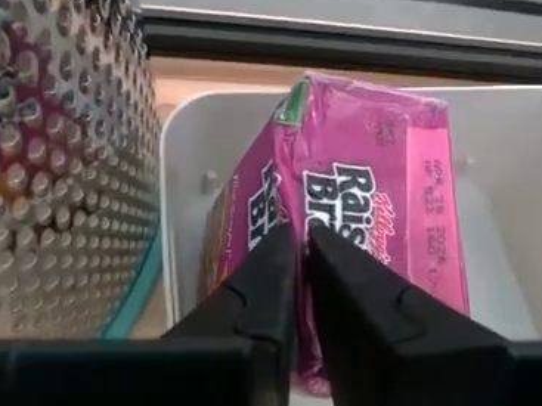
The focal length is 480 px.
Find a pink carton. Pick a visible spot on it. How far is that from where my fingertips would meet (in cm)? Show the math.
Where the fingertips would meet: pixel (305, 250), depth ≈ 11.0 cm
Pink carton: pixel (343, 169), depth ≈ 11.2 cm
Ahead = object depth - fingertip depth = 11.2 - 11.0 = 0.2 cm
Right of the fingertips ≈ 0.9 cm
Down from the fingertips ≈ -1.9 cm
Distance = √(ahead² + right² + down²) = √(0.2² + 0.9² + (-1.9)²) = 2.1 cm
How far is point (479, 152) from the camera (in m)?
0.254
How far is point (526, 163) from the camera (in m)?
0.252
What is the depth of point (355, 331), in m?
0.072
